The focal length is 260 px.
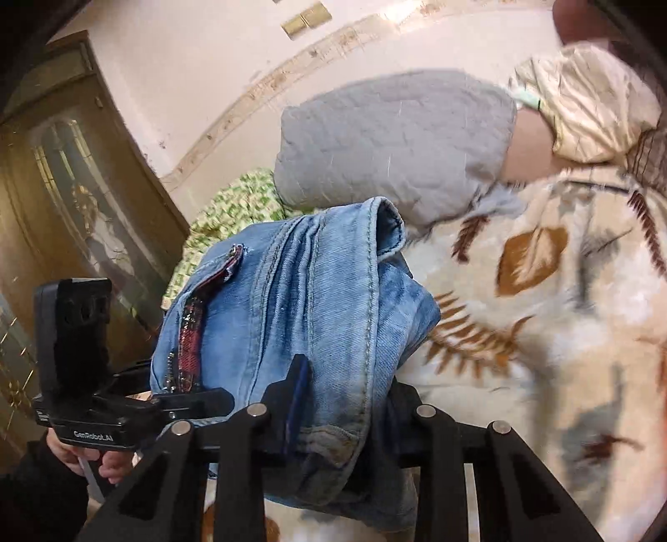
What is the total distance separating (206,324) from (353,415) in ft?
0.392

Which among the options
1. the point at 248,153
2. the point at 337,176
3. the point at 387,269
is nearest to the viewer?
the point at 387,269

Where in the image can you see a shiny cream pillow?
(584, 104)

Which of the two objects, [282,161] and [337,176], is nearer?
[337,176]

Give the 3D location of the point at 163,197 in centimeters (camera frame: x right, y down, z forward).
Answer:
(-91.2, -50.9, 104.9)

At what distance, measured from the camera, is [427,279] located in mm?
342

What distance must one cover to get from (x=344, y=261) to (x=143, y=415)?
14.6 cm

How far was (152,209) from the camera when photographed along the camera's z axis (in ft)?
3.303

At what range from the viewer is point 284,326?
0.445 feet

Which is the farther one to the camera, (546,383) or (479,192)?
(479,192)

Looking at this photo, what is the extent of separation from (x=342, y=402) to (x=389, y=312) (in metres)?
0.048

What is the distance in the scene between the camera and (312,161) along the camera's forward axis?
1.770 feet

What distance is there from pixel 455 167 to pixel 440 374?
0.337 meters

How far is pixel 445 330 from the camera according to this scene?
25.8cm

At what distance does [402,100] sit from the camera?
405mm

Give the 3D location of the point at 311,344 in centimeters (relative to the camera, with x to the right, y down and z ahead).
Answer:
(-1.2, 2.4, 12.0)

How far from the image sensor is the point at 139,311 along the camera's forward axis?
0.922 meters

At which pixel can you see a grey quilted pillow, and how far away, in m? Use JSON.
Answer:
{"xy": [396, 142], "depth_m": 0.413}

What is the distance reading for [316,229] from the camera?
0.485 feet
